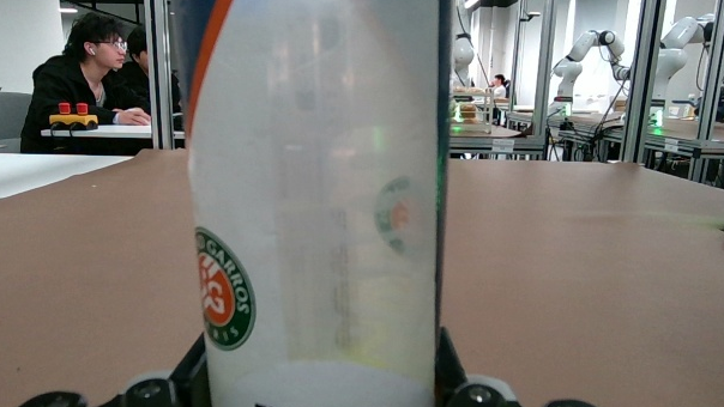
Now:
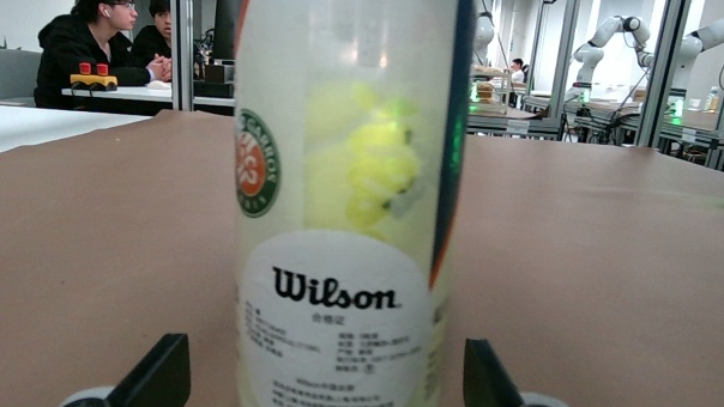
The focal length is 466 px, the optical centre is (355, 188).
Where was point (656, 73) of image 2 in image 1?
[636, 87]
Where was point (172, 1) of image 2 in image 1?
[148, 39]
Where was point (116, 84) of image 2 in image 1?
[97, 122]
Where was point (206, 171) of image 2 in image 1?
[187, 218]
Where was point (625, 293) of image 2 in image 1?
[630, 339]
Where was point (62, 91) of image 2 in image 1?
[42, 132]
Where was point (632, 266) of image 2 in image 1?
[633, 304]
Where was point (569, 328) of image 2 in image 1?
[576, 388]
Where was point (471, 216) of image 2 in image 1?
[463, 254]
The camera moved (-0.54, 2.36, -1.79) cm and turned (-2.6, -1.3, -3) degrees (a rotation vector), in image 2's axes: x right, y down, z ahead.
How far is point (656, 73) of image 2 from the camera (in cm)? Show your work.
Same point in image 1: (636, 87)
Lens distortion: small
Without the rotation = (636, 87) rotated by (2.6, 1.3, 3) degrees = (659, 79)
Shift in y = 79 - 73 = 6 px, too small to triangulate
Depth by eye ~ 110.3 cm
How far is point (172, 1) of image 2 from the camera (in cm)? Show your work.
Same point in image 1: (148, 39)
Lens distortion: small
Without the rotation = (148, 39) rotated by (2.6, 1.3, 3) degrees = (166, 6)
Shift in x = 166 - 172 = -6 px, too small to triangulate
Depth by eye ~ 107.7 cm
